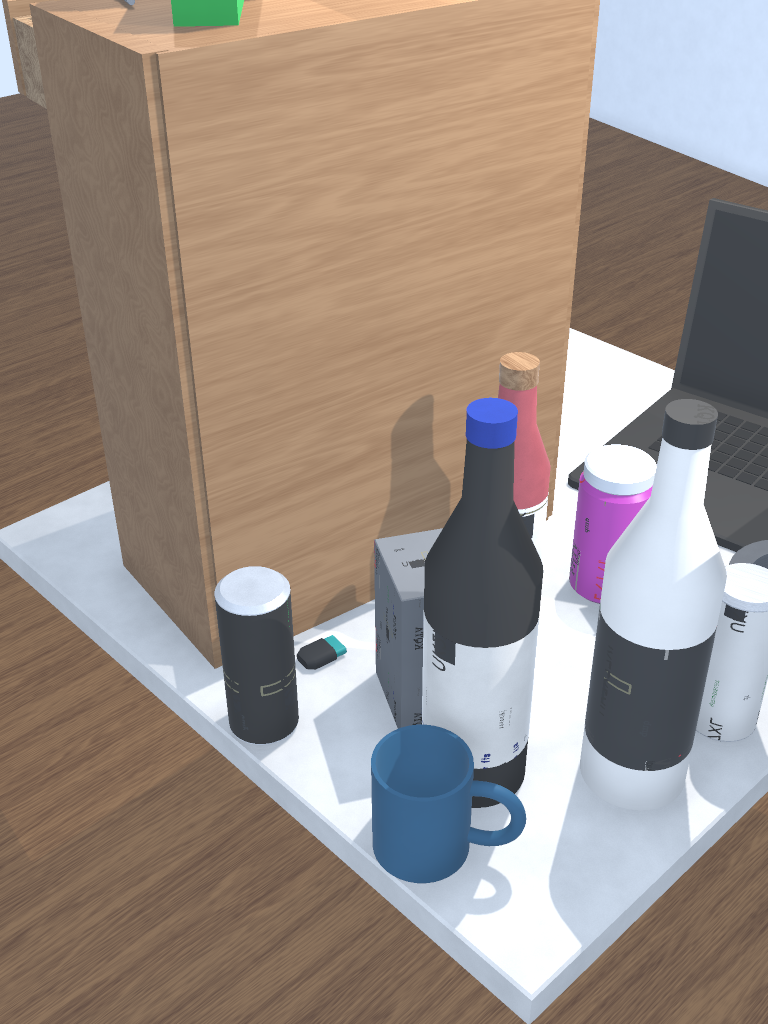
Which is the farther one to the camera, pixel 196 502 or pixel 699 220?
pixel 699 220

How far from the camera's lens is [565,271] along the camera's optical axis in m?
0.97

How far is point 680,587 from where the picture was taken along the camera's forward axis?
0.72 metres

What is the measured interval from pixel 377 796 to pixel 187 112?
0.44 m

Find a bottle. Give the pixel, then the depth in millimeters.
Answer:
(656,627), 732 millimeters

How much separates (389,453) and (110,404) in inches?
8.91

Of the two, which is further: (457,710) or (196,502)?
(196,502)

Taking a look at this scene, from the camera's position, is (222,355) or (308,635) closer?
(222,355)

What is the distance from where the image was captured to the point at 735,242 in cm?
119.8

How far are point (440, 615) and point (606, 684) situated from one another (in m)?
0.13

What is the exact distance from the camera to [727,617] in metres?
0.81

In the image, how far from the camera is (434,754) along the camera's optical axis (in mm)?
795

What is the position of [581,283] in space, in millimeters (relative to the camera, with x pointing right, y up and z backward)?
(596, 690, -3544)

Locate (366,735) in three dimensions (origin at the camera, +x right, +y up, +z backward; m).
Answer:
(-0.013, -0.169, -0.887)

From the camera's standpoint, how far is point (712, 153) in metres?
4.40

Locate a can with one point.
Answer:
[737,657]

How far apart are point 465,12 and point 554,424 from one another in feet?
1.25

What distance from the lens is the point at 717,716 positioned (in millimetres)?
863

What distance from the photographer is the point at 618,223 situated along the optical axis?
3.94 metres
